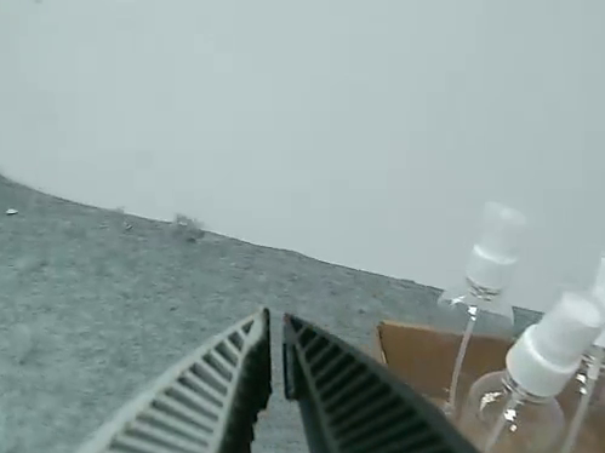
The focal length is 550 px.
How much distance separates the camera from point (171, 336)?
418 millimetres

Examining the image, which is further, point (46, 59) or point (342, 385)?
point (46, 59)

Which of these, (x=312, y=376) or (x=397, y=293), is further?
(x=397, y=293)

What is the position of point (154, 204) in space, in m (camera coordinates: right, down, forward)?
(-0.165, -0.025, 0.621)

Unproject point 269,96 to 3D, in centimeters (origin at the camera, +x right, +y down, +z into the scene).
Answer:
(-3.2, -12.7, 53.5)

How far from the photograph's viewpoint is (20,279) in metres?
0.46

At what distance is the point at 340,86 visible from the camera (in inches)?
20.27

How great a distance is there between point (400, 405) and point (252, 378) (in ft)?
0.11

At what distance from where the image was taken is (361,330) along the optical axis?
0.48m

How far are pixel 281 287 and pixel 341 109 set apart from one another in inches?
7.06

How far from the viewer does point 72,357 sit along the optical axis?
0.38m

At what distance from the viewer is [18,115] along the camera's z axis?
0.60 metres

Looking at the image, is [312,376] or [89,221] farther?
[89,221]

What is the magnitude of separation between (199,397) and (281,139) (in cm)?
47.3

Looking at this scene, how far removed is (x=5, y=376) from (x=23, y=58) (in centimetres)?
35.0

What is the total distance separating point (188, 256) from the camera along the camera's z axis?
0.53 m

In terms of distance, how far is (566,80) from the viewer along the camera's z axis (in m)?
0.46

